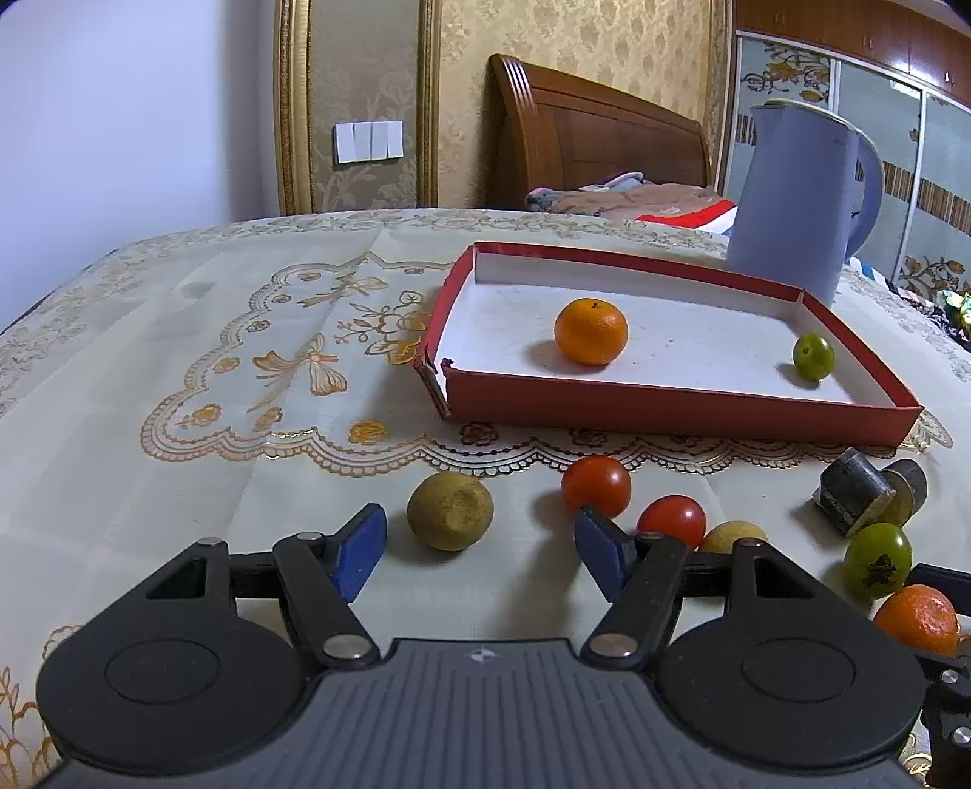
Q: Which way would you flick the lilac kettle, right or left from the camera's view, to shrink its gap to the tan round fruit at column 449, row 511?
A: left
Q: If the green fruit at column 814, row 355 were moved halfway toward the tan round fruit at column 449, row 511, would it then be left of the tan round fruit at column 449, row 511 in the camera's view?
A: no
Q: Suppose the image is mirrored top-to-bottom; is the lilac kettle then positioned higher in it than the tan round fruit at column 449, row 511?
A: no
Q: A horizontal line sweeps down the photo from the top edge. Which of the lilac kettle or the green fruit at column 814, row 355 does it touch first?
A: the lilac kettle
